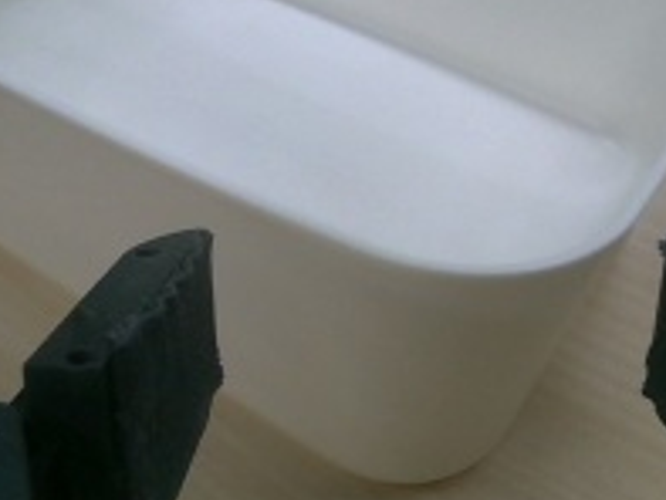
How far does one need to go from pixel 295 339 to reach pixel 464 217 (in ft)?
0.40

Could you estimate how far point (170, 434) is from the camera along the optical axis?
8.3cm

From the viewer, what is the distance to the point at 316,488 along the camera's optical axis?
186 millimetres

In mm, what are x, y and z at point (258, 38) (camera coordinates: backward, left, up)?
(-313, 31, 91)

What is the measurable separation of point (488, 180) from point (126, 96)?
0.14m

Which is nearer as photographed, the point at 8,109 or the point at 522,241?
the point at 8,109

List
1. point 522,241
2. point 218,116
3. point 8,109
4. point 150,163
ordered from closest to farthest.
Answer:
point 150,163
point 8,109
point 522,241
point 218,116

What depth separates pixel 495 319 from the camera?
0.418ft

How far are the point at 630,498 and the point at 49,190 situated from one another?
16.5cm

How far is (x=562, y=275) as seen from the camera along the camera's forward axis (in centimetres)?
12.1

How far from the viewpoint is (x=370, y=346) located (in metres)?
0.13

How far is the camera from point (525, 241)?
24.3 centimetres

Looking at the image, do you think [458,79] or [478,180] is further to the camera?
[458,79]

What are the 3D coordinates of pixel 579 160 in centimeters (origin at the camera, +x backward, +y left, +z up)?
(-27.2, -9.3, 3.4)

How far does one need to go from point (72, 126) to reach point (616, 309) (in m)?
0.18

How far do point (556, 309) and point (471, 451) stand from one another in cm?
5.9

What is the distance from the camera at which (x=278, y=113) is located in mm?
280

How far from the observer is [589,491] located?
0.19m

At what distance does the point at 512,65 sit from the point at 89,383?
259mm

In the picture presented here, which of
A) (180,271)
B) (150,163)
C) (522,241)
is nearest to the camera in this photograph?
(180,271)

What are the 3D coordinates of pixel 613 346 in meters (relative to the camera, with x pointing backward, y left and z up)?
(-0.225, -0.087, -0.030)

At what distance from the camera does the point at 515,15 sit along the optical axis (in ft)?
0.92

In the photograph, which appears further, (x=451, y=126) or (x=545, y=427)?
(x=451, y=126)
